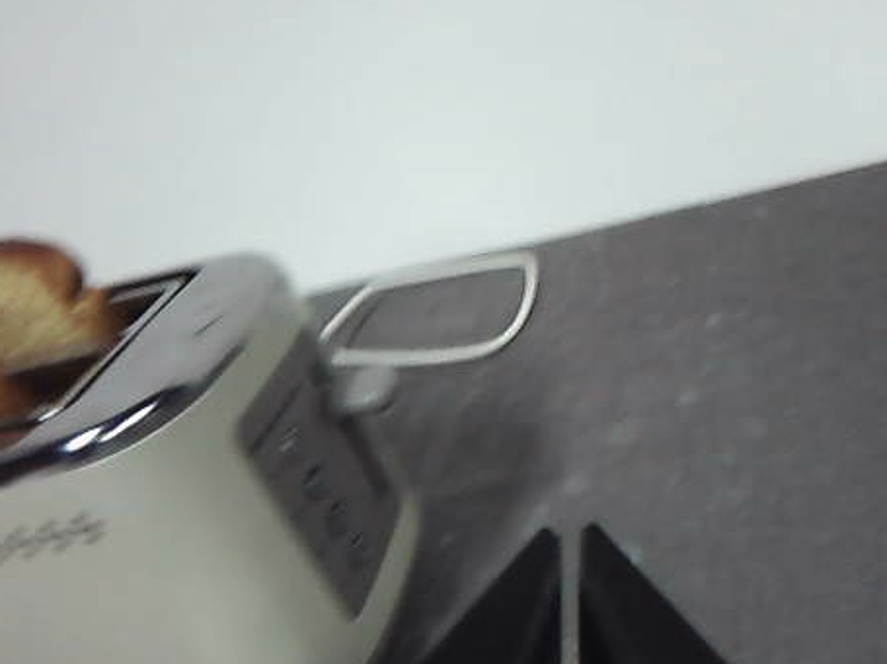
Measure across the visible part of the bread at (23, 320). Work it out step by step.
Physical size ≈ 5.6 cm
Edges: (7, 240), (33, 364)
Size in the image = √((33 − 7)² + (364 − 240)²) = 127 px
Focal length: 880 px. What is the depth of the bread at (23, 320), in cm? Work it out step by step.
Depth = focal length × physical size ÷ size in the image = 880 × 5.6 ÷ 127 = 38.8 cm
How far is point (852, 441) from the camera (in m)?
0.448
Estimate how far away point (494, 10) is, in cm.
68.9
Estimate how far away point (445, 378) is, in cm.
63.3
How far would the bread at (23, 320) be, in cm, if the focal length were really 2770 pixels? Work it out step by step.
Depth = focal length × physical size ÷ size in the image = 2770 × 5.6 ÷ 127 = 122.1 cm
